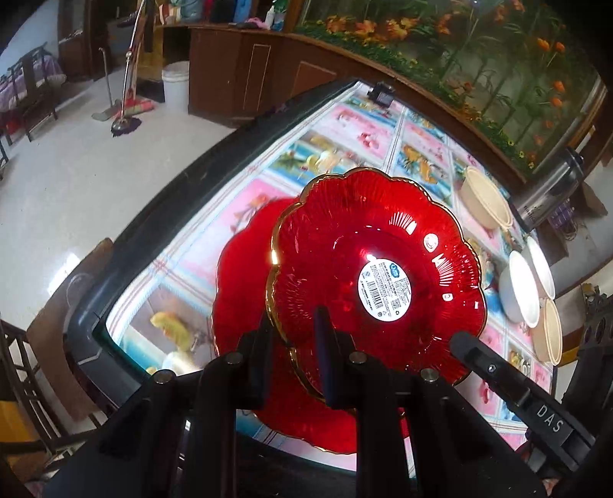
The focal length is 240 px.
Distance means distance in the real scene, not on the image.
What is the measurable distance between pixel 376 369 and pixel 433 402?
0.023m

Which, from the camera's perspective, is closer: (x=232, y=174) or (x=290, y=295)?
(x=290, y=295)

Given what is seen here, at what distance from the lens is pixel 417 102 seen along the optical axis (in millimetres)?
946

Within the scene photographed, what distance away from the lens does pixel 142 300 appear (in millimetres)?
153

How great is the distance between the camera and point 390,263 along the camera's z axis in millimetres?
156

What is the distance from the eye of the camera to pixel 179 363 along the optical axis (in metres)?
0.141

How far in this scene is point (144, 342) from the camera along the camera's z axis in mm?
139

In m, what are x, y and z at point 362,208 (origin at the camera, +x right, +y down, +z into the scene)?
(0.046, -0.029, 0.155)

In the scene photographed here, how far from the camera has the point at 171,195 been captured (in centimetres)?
21.1

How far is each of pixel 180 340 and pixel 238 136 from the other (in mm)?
252

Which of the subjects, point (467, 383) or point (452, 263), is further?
point (467, 383)

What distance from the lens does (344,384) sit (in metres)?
0.066

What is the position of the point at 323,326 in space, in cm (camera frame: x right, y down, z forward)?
(1.2, 3.2, 9.6)

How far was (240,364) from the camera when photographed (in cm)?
7.2

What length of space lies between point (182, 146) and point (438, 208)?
58.59 inches

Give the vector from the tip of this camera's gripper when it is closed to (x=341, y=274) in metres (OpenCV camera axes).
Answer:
(0.029, -0.020, 0.012)

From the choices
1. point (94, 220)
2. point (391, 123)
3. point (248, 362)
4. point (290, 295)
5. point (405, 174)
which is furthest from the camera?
point (94, 220)

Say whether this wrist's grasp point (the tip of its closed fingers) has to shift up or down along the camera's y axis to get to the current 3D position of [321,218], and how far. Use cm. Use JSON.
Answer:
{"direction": "up", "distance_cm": 5.5}

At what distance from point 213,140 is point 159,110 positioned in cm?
68.1

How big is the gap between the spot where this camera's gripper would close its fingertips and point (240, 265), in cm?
4.4

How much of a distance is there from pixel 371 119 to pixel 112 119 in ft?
6.539

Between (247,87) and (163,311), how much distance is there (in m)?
1.500

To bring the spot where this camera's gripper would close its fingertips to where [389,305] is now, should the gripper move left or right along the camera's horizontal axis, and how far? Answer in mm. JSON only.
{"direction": "right", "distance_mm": 63}

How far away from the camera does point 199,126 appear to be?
136.8 cm

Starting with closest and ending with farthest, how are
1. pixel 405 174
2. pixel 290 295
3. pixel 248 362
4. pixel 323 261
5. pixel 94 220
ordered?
1. pixel 248 362
2. pixel 290 295
3. pixel 323 261
4. pixel 405 174
5. pixel 94 220

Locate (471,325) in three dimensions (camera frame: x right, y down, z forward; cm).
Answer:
(12.5, 5.3, 12.7)

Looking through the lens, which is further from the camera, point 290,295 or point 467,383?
point 467,383
